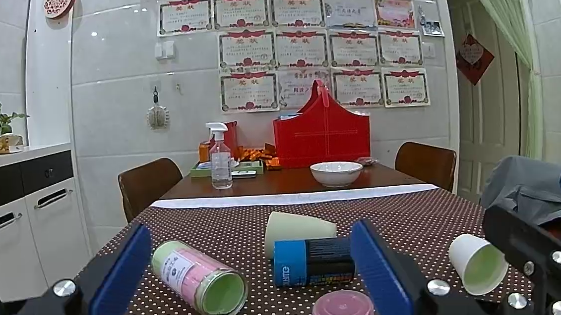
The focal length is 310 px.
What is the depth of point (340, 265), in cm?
36.4
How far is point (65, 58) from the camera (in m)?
1.430
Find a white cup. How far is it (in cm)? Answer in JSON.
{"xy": [482, 266], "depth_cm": 29.9}
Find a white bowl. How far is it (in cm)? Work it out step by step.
Location: (334, 174)
Endpoints: (312, 174), (359, 174)
Apparent span = 359 - 312 = 47 px
Actual span ≈ 14.7 cm
Distance from the camera = focal length · actual span / apparent span = 310 · 14.7 / 47 = 97.0 cm
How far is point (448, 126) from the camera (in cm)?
147.1
